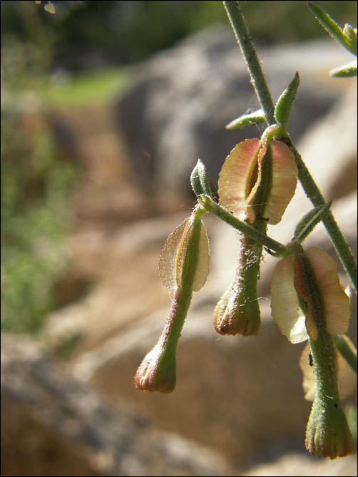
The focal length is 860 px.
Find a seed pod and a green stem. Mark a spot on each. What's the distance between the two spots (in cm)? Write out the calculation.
Seed pod: at (185, 281), depth ≈ 9.4 cm
Green stem: at (242, 225), depth ≈ 8.9 cm
Offset across the image ≈ 0.8 cm
Depth offset = 9.4 - 8.9 = 0.5 cm
Distance = √(offset across the image² + depth offset²) = √(0.8² + 0.5²) = 0.9 cm
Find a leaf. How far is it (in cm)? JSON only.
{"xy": [287, 102], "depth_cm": 9.4}
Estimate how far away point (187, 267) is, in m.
0.093
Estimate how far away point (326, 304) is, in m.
0.093
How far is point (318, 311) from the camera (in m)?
0.093
